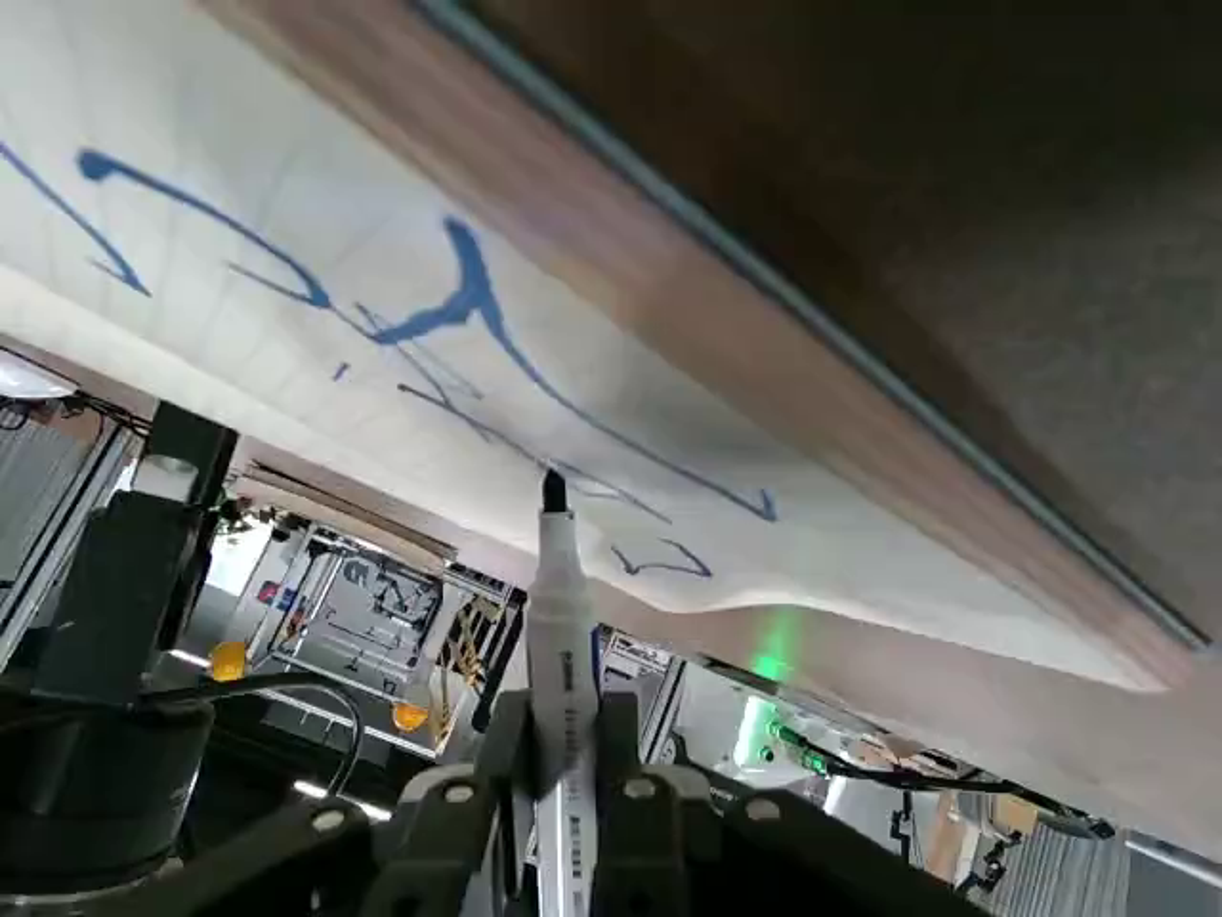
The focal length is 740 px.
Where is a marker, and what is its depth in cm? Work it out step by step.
Pixel: (558, 610)
Edges: (531, 695), (595, 692)
Size in the image = sqrt((595 - 531)**2 + (695 - 692)**2) = 64 px
True size ~ 1.2 cm
Depth = focal length * true size / size in the image = 740 * 1.2 / 64 = 13.9 cm
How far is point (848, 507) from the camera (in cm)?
9.0
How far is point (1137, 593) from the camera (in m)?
0.087
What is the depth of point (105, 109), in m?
0.065
